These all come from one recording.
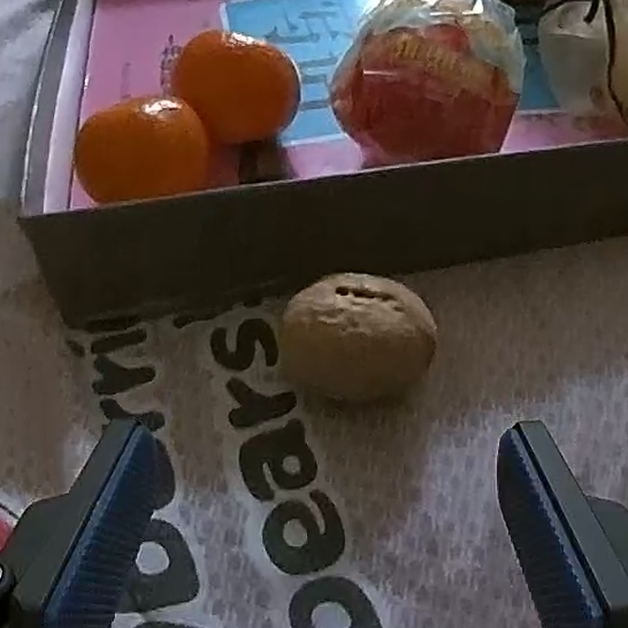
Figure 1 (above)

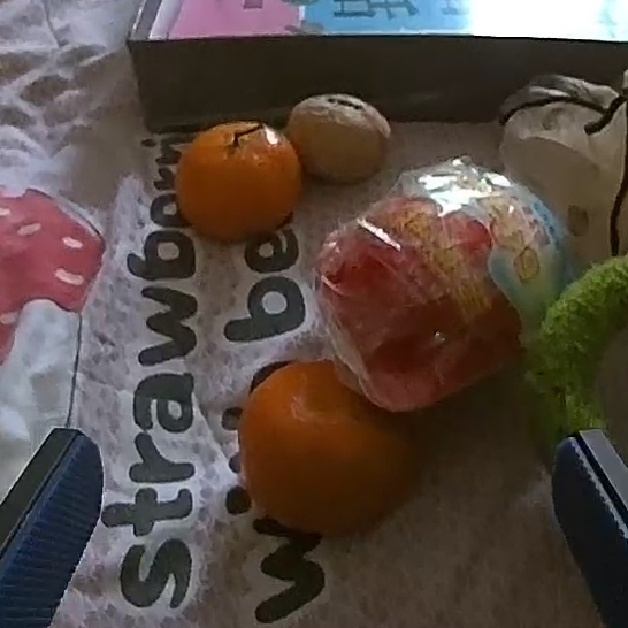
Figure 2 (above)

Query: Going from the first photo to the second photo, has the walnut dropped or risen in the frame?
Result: risen
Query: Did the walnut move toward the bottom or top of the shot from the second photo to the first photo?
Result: bottom
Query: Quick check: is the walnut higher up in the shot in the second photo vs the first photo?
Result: yes
